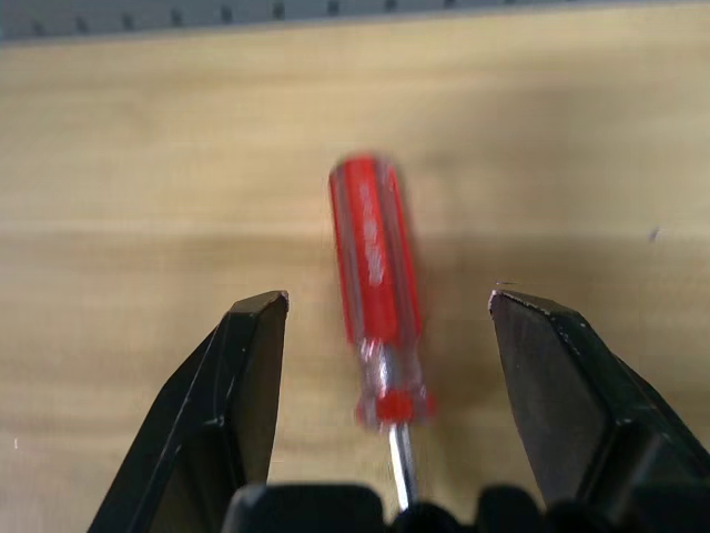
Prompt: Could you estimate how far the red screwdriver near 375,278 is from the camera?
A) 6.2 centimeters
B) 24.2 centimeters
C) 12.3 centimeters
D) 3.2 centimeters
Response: C

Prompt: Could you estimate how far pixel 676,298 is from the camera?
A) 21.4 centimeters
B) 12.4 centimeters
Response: B

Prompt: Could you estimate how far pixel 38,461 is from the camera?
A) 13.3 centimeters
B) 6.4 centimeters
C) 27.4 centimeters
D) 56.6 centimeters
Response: A

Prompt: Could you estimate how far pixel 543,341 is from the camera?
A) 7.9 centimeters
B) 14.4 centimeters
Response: A

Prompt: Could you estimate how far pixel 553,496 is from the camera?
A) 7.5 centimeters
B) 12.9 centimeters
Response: A

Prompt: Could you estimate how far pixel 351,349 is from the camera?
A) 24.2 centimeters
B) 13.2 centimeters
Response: B

